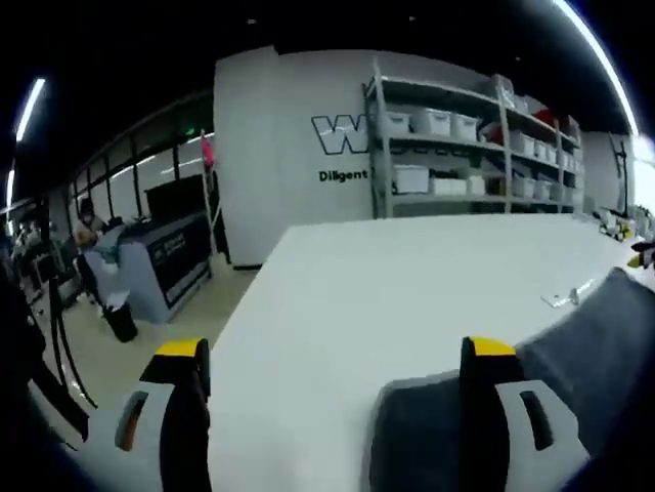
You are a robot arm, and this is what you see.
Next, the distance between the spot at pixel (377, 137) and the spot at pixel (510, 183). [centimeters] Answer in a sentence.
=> A straight line from the spot at pixel (377, 137) to the spot at pixel (510, 183) would be 158.6 cm long.
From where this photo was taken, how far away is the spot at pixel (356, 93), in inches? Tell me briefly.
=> The spot at pixel (356, 93) sits 79.6 in from the camera.
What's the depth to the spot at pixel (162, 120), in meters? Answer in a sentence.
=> Seen from the camera, the spot at pixel (162, 120) lies at a depth of 2.139 m.
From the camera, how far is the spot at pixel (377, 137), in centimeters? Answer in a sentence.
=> The spot at pixel (377, 137) lies at roughly 205.2 cm from the camera.
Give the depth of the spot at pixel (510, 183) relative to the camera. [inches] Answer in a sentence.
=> Measured from the camera, the spot at pixel (510, 183) is 68.3 in away.
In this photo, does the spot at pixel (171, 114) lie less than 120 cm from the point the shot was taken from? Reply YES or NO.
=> NO
